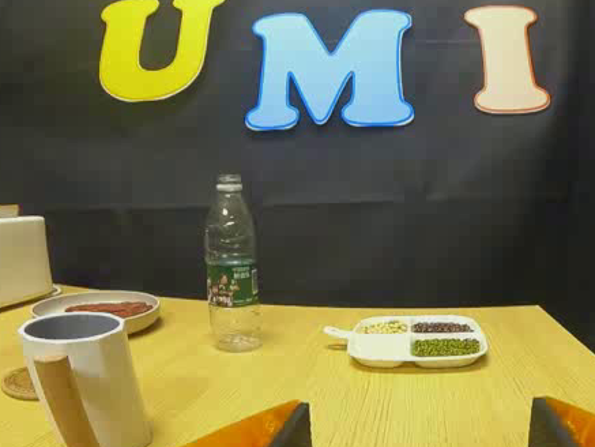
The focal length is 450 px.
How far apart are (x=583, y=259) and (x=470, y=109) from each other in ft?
1.318

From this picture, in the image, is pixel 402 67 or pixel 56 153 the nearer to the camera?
pixel 402 67

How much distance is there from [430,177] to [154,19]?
787 millimetres

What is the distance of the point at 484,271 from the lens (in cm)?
78.5

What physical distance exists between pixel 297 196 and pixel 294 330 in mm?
370

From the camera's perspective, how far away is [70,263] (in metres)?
0.992

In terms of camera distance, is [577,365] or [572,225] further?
[572,225]

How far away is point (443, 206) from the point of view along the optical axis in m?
0.803

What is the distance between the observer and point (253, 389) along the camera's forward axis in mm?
384

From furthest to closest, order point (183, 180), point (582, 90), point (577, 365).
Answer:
1. point (183, 180)
2. point (582, 90)
3. point (577, 365)

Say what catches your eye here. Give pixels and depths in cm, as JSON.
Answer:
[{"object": "cup", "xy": [86, 387], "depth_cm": 23.9}]

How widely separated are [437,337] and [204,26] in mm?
888

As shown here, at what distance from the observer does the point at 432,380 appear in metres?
0.373

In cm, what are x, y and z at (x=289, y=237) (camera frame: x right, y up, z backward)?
(-1.7, -3.2, -87.8)

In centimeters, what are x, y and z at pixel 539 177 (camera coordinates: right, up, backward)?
(44.7, 10.2, -74.3)

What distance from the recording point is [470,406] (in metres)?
0.311

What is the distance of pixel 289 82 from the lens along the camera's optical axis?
0.875m

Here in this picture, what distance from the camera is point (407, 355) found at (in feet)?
1.352
